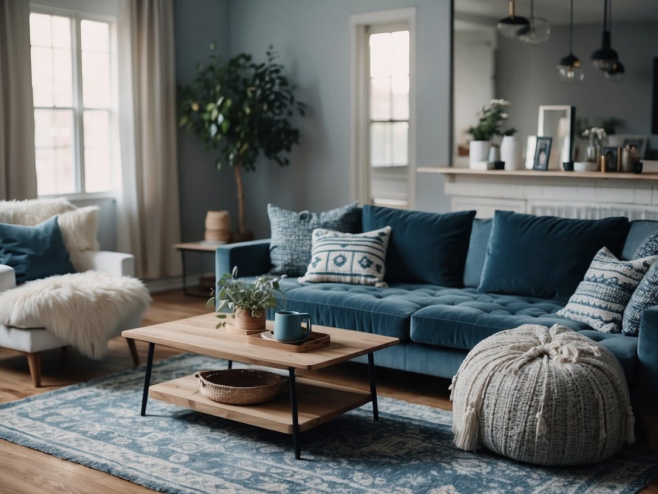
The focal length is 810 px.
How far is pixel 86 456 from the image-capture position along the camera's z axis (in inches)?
127

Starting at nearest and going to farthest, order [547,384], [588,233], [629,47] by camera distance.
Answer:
1. [547,384]
2. [588,233]
3. [629,47]

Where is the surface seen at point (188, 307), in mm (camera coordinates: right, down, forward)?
(-1071, 459, 6155)

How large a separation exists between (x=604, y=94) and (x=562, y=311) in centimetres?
219

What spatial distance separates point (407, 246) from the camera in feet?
15.4

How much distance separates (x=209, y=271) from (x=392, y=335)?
141 inches

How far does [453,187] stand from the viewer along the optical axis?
5.99m

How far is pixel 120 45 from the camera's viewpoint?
6283 mm

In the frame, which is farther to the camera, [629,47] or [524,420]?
[629,47]

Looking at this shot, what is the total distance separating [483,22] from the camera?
5.78 meters

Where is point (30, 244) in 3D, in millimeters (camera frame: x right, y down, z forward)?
(-1723, -15, 4657)

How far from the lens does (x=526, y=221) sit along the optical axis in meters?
4.29

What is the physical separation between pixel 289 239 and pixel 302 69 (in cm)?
238

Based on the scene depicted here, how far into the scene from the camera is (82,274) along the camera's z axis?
15.1 feet

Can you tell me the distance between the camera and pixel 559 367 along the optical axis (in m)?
3.06

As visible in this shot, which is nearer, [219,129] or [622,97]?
[622,97]

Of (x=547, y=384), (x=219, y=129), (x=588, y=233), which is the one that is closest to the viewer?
(x=547, y=384)

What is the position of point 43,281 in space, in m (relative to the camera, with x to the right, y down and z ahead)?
(-1.56, 0.19, 4.42)

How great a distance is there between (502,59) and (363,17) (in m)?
1.23

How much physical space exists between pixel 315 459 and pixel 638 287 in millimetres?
1568

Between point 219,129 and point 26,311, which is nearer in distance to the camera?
point 26,311

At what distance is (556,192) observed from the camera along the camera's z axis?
18.1ft

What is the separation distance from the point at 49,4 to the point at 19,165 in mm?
1224
